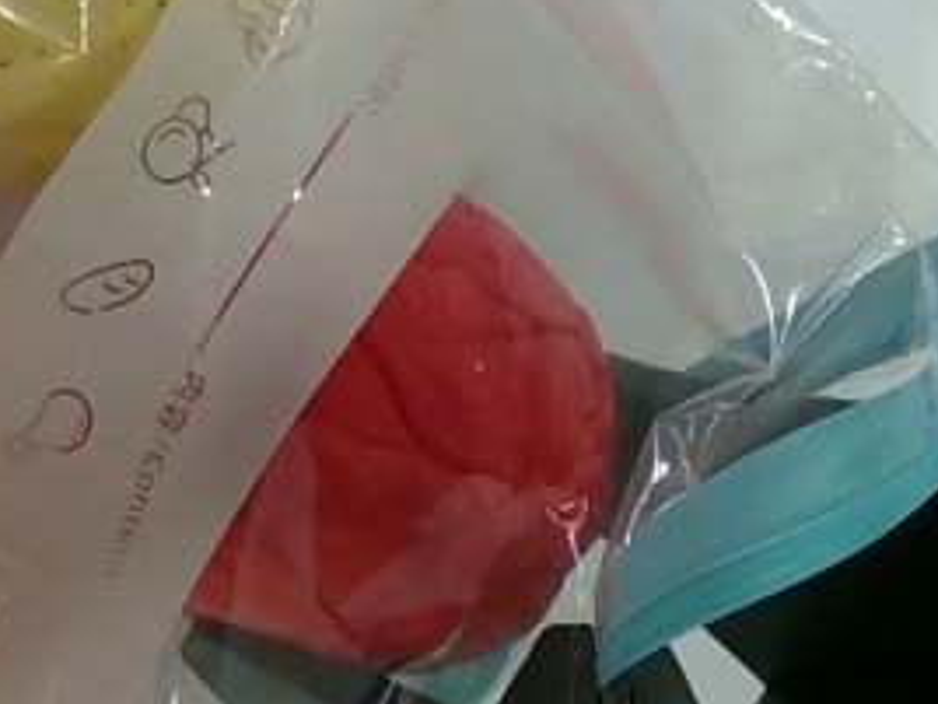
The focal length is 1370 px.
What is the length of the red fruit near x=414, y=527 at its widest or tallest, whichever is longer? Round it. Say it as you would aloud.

Five centimetres

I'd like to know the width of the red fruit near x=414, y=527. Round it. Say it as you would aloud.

Four centimetres

